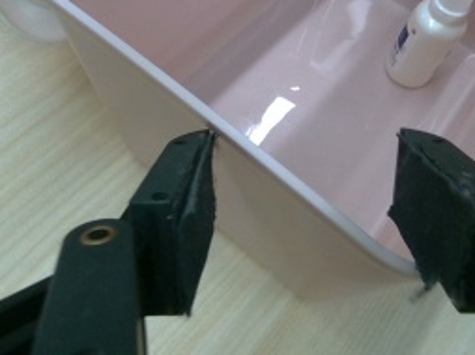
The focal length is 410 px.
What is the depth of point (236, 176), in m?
0.103
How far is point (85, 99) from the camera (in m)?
0.236
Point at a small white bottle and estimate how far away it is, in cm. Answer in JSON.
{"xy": [434, 30], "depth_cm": 22.1}
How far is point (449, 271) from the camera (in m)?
0.075
